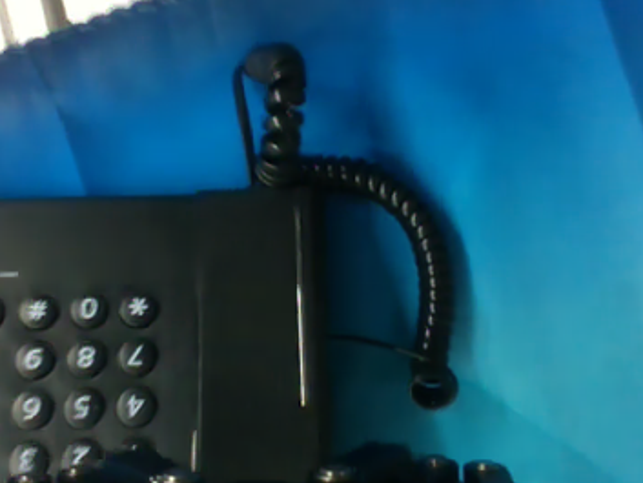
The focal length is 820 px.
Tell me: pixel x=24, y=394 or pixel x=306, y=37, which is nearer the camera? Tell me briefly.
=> Pixel x=24, y=394 is the nearer one.
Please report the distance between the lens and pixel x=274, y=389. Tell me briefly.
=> Roughly 32.2 cm.
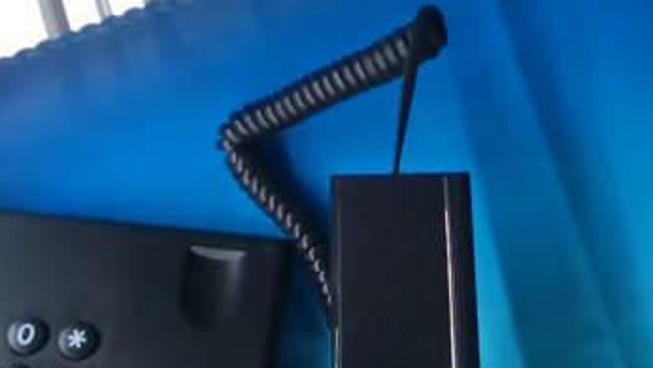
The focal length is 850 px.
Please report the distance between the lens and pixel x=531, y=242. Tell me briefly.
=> Roughly 33.4 cm.
